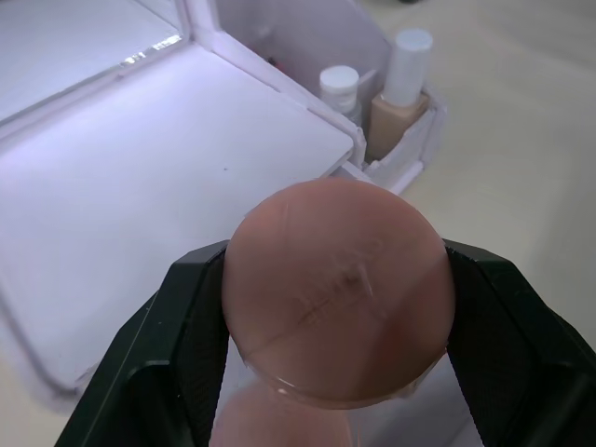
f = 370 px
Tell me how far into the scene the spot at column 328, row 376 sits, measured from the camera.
I'd estimate 0.070 m.

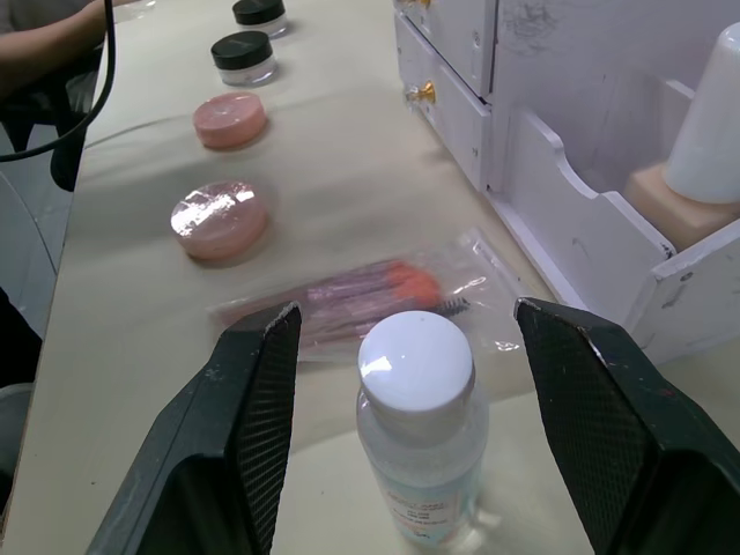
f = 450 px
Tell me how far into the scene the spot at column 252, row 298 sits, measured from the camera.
I'd estimate 0.236 m.

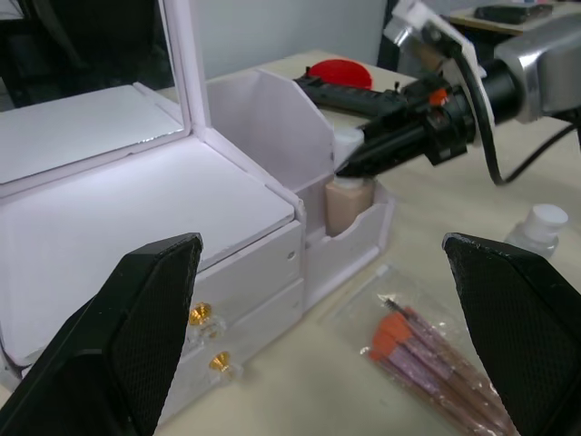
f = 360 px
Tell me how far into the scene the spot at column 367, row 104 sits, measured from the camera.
I'd estimate 0.558 m.

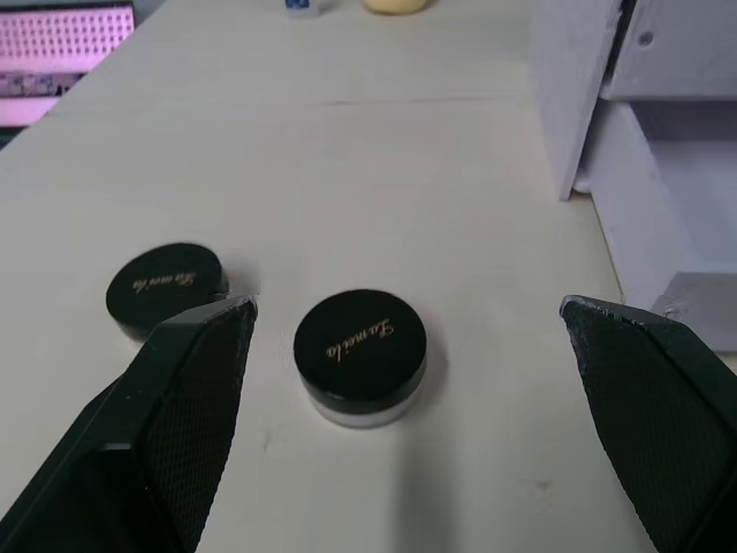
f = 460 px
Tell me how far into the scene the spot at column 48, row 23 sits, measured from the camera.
I'd estimate 0.808 m.

